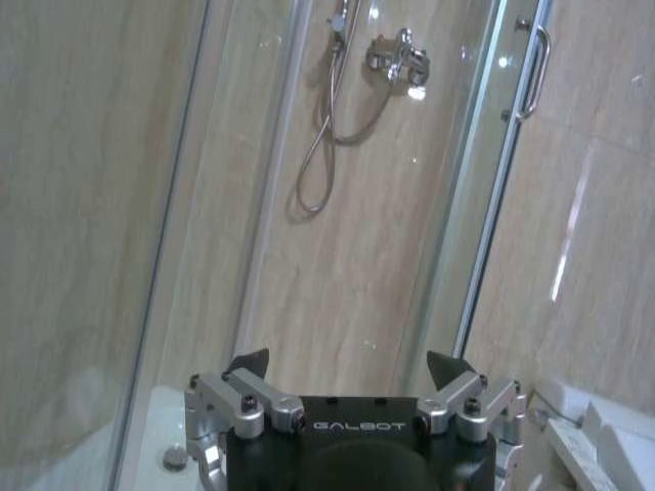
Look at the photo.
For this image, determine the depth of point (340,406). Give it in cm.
Estimated at 14 cm.
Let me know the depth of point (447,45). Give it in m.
I'd estimate 1.05 m.
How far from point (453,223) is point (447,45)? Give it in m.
roughly 0.43 m
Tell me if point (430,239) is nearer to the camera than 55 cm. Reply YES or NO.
NO
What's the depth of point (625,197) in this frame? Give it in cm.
Looks like 103 cm.
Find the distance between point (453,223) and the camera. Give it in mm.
999 mm or so.
